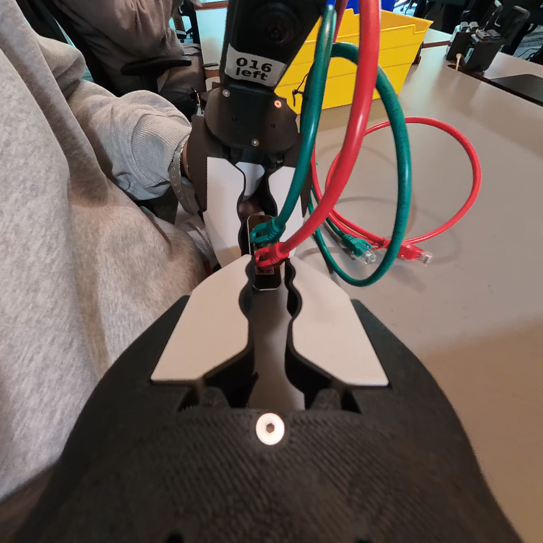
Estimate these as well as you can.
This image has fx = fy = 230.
From the camera, the point at (39, 212) is more distant than the point at (313, 17) by 3.6 cm.
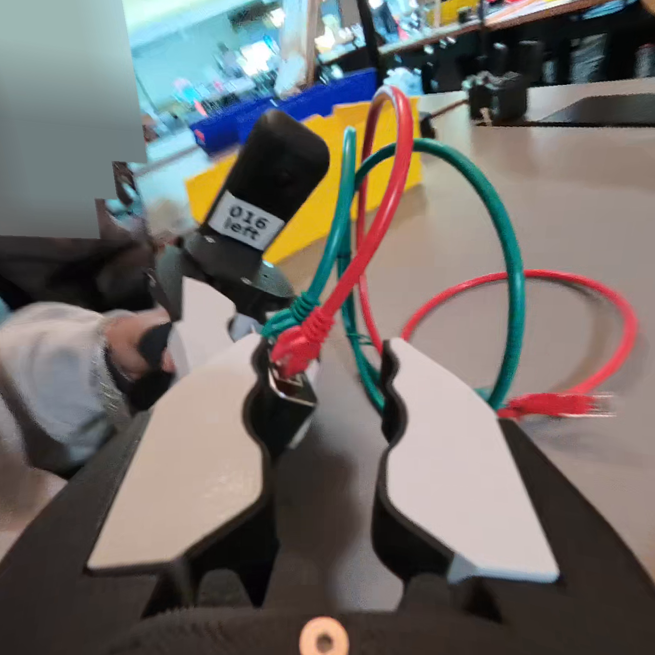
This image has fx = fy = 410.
From the camera, the point at (562, 146) is more distant than the point at (359, 321) by 17.0 cm.
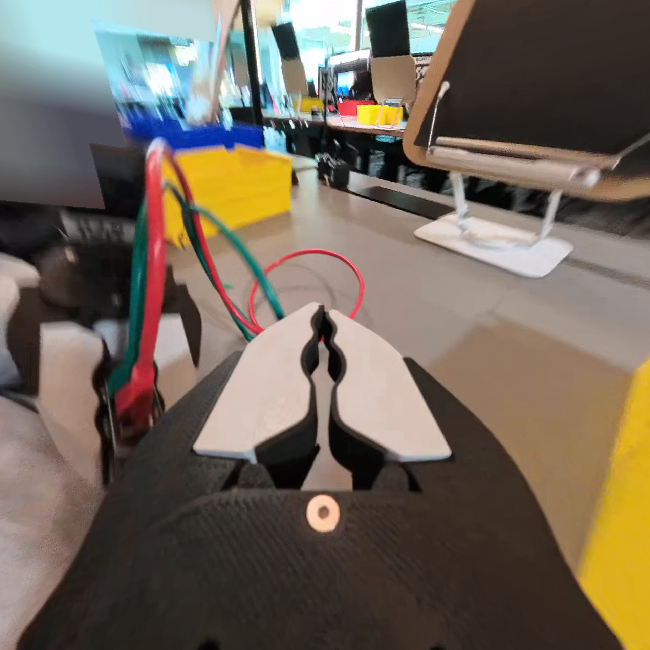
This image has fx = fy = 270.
From the camera, the point at (264, 11) is more distant than the point at (620, 270) by 432.5 cm.
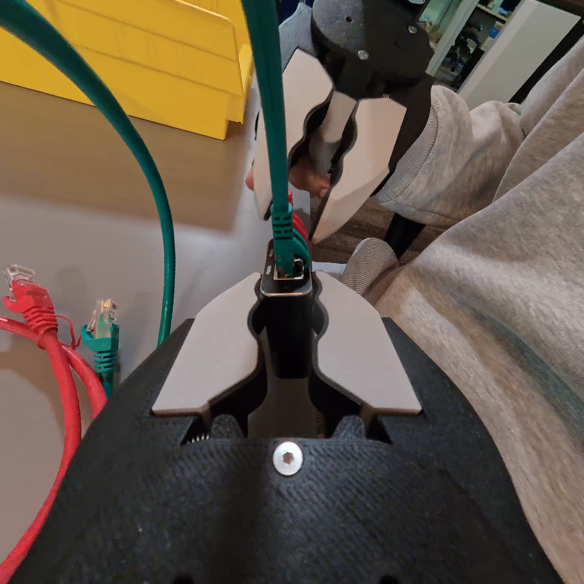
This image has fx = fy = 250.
From the camera, the point at (151, 146) is more distant than the point at (391, 102) by 11.1 cm.
